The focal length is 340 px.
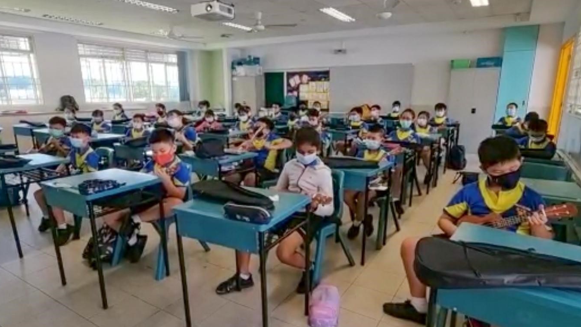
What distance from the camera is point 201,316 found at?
6.82ft

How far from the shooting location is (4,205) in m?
4.03

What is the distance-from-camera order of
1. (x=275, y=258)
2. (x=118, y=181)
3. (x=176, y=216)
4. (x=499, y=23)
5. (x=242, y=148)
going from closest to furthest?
(x=176, y=216), (x=118, y=181), (x=275, y=258), (x=242, y=148), (x=499, y=23)

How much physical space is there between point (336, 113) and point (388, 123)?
2.66 m

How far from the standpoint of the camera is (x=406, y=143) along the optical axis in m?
4.46

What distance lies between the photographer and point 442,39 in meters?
8.21

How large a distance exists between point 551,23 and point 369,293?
7.66 metres

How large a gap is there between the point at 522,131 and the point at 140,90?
9.49 metres

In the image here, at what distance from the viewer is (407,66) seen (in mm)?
8610

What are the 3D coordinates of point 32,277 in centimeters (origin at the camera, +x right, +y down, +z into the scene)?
(-191, 84, 253)

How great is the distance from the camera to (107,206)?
232 centimetres

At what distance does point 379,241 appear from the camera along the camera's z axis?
3.01 meters

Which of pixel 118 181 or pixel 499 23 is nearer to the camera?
pixel 118 181

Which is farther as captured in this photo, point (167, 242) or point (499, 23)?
point (499, 23)

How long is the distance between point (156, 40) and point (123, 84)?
1.55 metres

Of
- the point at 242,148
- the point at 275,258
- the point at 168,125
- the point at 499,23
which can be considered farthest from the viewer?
the point at 499,23

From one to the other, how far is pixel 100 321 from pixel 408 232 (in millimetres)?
2679

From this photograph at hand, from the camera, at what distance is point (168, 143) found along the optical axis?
107 inches

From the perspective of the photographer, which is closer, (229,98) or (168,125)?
(168,125)

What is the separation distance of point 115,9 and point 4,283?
17.6 ft

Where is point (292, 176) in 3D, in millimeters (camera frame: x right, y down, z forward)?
(14, 89, 2416)

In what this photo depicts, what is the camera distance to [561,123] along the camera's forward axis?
5.20m

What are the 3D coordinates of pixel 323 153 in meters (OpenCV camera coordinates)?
(0.53, -0.16, 5.52)
